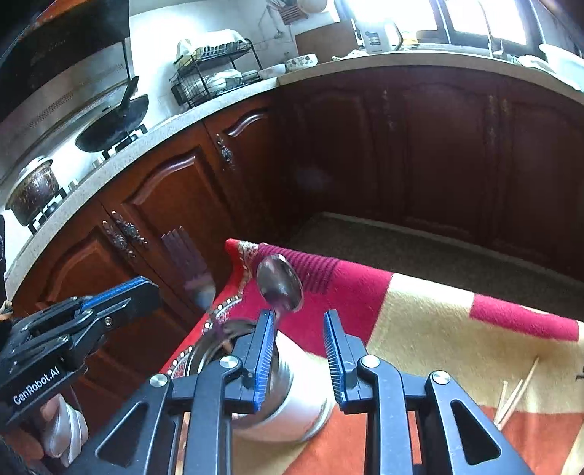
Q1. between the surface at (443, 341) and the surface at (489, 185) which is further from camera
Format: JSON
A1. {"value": "surface at (489, 185)"}

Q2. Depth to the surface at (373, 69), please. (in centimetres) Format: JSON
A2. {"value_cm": 58.4}

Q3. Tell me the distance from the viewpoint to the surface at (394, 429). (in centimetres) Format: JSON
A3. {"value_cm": 4.2}

